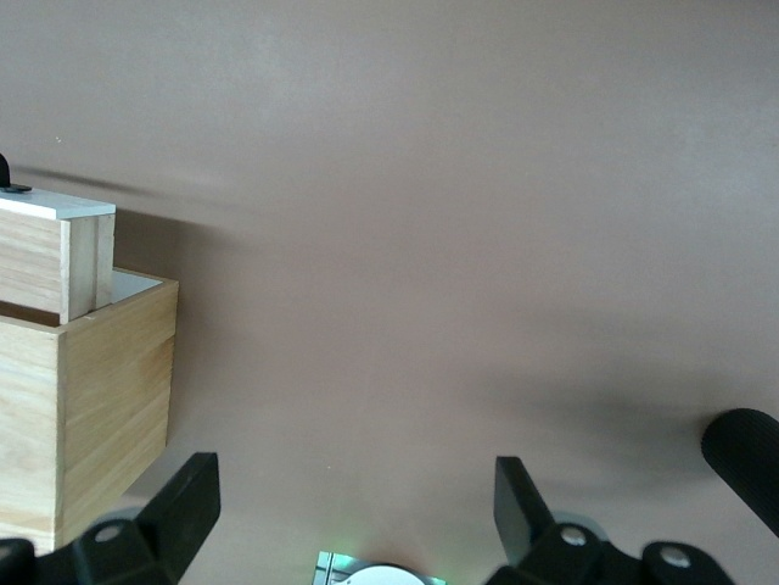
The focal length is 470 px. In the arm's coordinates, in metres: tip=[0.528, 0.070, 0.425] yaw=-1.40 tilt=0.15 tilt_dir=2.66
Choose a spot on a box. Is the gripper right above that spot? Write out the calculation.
Box: pixel (66, 230)
Where the gripper would land: (412, 263)
Error right in the image ~ -0.299 m
Error up in the image ~ 0.057 m
Image right, in the arm's axes = (cos(yaw), sin(yaw)) = (cos(-1.40), sin(-1.40)) = (0.170, -0.985)
Image up, in the arm's axes = (-sin(yaw), cos(yaw)) = (0.985, 0.170)
Move = error right * image right + error up * image up = -0.299 * (0.170, -0.985) + 0.057 * (0.985, 0.170) = (0.005, 0.304) m
Goal = tip + move = (0.528, 0.070) + (0.005, 0.304) = (0.533, 0.374) m
Distance to move = sqrt(0.005**2 + 0.304**2) = 0.304 m
Lined up (within 0.02 m)? 0.304 >= 0.02, so no
